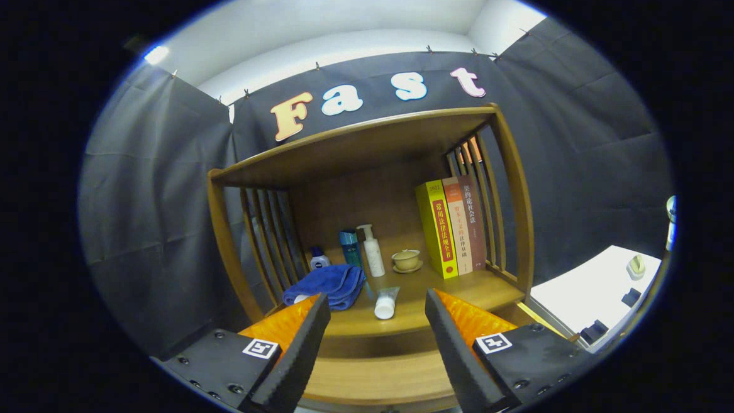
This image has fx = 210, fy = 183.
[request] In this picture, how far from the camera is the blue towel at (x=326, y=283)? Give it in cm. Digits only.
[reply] 44.4
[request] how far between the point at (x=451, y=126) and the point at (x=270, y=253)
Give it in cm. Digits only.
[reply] 54.7
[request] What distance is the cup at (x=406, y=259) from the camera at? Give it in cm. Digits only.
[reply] 54.9
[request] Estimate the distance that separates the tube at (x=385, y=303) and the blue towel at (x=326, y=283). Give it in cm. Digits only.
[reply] 16.0
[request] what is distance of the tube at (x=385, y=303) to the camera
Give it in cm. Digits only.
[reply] 35.0
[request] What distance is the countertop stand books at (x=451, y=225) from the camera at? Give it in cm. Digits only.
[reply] 45.1
